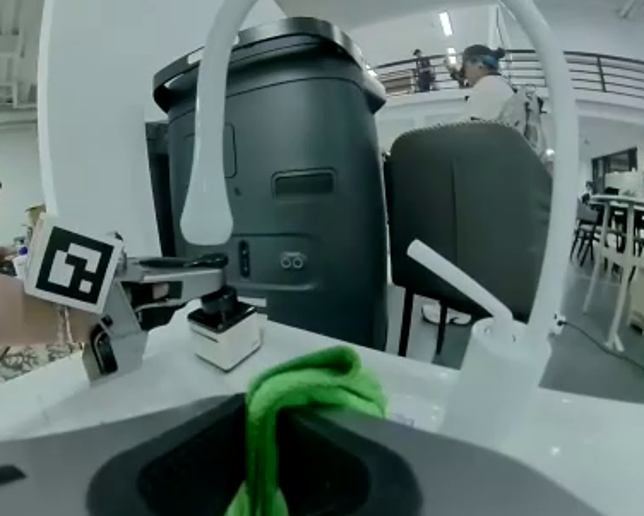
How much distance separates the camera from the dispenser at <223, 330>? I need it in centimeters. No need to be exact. 27
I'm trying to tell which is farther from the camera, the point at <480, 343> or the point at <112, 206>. point at <112, 206>
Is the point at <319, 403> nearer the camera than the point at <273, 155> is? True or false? true
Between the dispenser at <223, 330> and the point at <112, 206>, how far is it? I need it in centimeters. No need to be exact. 46
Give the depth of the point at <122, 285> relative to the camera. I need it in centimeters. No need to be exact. 17
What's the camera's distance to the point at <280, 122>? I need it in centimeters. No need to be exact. 48
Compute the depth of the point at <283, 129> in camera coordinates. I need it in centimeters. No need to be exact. 49
